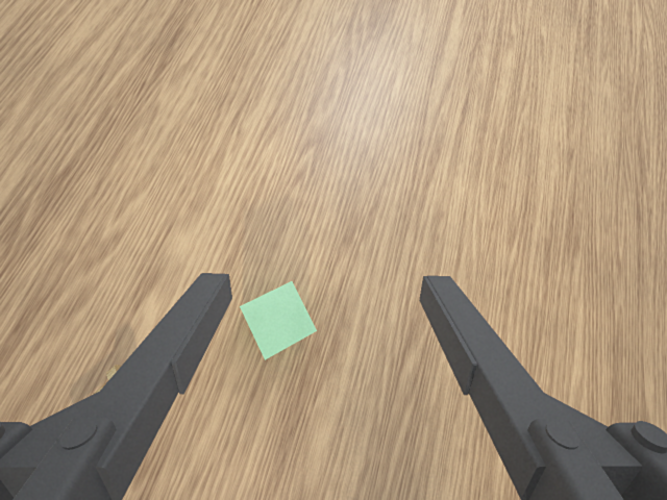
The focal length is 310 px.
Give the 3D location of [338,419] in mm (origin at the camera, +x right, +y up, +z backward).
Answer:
(3, -115, -208)

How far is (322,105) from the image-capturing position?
0.265 meters

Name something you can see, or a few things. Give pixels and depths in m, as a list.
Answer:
- cube [277, 319]: 0.182 m

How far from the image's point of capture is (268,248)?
22.5cm

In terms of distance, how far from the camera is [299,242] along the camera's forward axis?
0.231 metres

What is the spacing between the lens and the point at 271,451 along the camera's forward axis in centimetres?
19.4

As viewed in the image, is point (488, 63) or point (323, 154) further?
point (488, 63)

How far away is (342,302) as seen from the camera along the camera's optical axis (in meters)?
0.228

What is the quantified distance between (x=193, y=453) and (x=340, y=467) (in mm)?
93

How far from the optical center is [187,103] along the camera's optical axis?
0.237 meters

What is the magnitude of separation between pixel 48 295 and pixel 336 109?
9.68 inches

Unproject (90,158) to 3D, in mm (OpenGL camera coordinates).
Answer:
(-169, 63, -211)

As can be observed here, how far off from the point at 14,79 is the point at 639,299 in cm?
55.0

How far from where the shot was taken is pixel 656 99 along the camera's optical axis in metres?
0.379

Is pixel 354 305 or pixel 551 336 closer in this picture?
pixel 354 305

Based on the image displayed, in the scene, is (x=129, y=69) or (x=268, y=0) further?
(x=268, y=0)

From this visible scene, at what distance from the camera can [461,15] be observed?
0.334m

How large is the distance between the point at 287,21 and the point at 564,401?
40.6 centimetres
